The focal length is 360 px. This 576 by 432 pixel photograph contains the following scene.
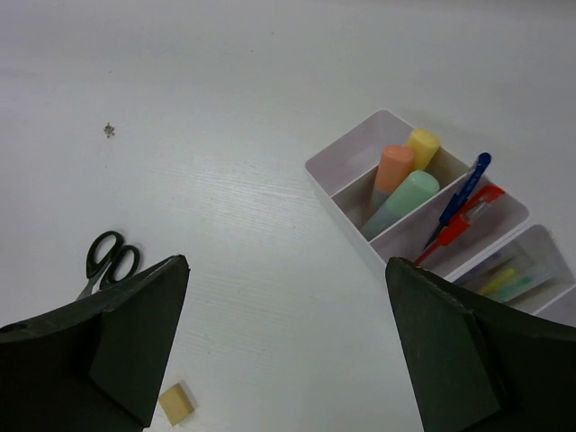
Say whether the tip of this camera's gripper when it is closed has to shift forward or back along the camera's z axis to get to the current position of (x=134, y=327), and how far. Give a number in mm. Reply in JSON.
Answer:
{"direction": "back", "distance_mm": 48}

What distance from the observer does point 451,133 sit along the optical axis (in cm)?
37.5

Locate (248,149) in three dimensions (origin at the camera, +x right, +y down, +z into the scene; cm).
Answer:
(-4.2, -7.5, 41.3)

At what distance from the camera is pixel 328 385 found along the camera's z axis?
1.117 ft

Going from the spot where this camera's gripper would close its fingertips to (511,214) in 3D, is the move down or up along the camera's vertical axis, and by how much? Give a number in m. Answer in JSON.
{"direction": "up", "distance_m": 0.021}

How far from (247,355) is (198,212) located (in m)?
0.16

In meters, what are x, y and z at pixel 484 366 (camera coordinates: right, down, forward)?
(0.043, 0.032, 0.075)

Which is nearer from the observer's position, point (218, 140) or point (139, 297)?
point (139, 297)

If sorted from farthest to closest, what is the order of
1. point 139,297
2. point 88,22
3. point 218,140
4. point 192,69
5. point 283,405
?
1. point 88,22
2. point 192,69
3. point 218,140
4. point 283,405
5. point 139,297

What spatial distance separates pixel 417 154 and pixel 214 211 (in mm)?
228

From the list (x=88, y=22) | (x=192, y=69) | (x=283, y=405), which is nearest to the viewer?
(x=283, y=405)

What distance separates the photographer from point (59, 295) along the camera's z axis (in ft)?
1.35

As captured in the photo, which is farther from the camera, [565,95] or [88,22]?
[88,22]

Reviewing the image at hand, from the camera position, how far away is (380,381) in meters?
0.33

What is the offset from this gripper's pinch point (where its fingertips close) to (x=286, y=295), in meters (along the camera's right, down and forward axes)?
(0.002, 0.063, 0.218)

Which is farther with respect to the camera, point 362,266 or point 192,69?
point 192,69

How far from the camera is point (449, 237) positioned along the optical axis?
0.27 m

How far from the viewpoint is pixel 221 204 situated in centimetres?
40.3

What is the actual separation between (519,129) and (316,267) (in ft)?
0.84

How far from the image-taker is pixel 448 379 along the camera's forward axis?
0.09 m

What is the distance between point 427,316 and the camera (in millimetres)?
105

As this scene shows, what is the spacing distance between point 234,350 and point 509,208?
0.917 feet

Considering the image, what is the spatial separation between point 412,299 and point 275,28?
16.65 inches

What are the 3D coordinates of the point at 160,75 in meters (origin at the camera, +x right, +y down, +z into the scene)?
(-0.162, -0.182, 0.459)

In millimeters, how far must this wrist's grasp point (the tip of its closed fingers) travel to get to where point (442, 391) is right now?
74

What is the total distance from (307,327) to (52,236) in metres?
0.33

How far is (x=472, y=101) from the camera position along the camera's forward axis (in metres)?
0.38
